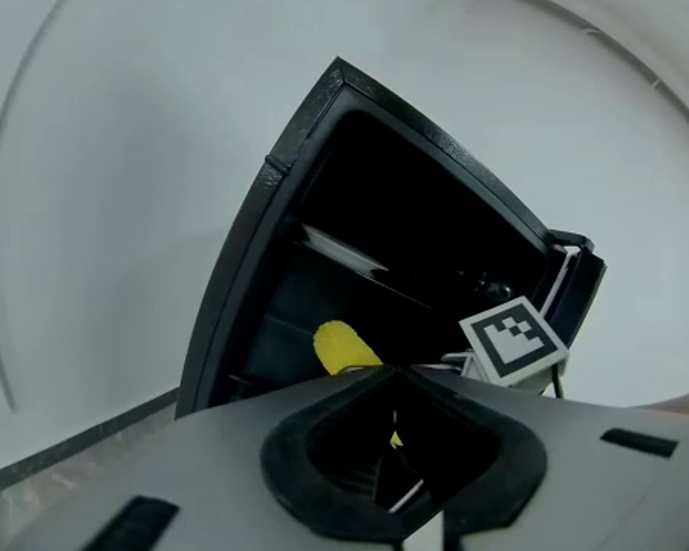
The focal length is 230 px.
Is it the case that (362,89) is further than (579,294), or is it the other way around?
(579,294)

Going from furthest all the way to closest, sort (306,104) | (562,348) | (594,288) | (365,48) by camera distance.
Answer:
(365,48)
(594,288)
(306,104)
(562,348)

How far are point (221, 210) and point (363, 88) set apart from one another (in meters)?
0.47

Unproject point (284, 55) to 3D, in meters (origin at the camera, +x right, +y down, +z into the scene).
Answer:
(-0.175, -0.521, 0.424)

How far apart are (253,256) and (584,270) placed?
14.75 inches

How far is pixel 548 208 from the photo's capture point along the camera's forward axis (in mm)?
571

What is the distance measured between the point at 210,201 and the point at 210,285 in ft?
1.36

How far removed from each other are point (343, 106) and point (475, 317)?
0.21 meters

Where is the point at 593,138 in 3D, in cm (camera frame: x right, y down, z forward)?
(99.8, -55.2, 50.5)

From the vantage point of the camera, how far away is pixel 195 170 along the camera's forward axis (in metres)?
0.46

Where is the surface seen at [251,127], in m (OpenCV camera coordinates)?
(-0.227, -0.331, 0.469)

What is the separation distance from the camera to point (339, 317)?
55.1 centimetres

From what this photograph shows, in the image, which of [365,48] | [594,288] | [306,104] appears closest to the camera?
[306,104]

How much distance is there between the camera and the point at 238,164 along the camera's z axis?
492 mm

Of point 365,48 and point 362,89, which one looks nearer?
point 362,89

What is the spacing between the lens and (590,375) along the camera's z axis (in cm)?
63.6

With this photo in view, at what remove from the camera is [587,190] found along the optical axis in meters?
0.55

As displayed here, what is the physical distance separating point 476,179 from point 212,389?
0.34 metres

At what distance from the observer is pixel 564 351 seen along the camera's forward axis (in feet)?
0.40

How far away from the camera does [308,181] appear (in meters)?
0.20

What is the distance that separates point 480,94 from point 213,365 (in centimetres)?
89.6

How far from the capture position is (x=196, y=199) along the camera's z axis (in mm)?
495

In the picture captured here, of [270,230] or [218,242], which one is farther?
[218,242]
